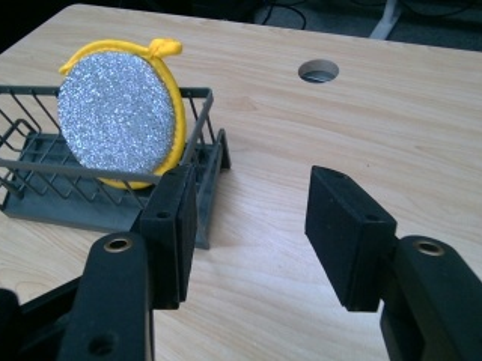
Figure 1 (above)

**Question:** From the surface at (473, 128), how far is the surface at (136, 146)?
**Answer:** 32.4 cm

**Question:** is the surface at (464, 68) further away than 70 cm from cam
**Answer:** no

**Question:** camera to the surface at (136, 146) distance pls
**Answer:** 25.3 cm

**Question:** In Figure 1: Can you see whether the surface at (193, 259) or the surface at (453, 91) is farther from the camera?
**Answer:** the surface at (453, 91)

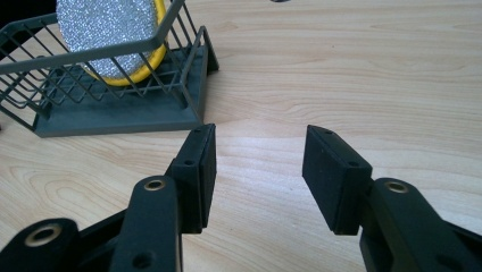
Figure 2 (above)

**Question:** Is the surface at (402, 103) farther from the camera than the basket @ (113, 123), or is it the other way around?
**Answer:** the basket @ (113, 123)

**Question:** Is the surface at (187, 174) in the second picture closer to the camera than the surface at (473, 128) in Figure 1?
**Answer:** yes

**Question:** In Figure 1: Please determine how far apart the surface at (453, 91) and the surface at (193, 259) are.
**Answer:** 33.3 cm

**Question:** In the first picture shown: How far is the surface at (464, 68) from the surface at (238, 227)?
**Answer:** 32.5 cm

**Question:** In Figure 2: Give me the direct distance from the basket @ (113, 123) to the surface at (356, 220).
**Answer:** 26.5 cm

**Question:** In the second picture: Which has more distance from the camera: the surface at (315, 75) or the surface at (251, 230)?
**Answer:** the surface at (315, 75)

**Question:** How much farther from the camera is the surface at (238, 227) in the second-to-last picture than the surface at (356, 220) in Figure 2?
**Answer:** 22.0 cm

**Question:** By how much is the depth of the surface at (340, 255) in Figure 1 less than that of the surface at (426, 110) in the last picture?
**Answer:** 11.8 cm

